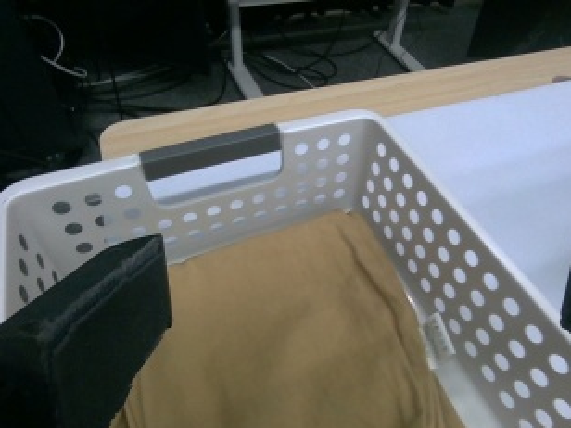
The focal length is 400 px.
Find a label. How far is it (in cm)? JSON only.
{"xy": [438, 343], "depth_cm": 21.1}
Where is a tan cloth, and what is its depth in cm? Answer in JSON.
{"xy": [288, 362], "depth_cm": 21.1}
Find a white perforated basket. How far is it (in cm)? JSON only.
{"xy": [532, 393], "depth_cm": 18.9}
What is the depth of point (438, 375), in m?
0.234
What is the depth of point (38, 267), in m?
0.195
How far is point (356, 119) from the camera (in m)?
0.252
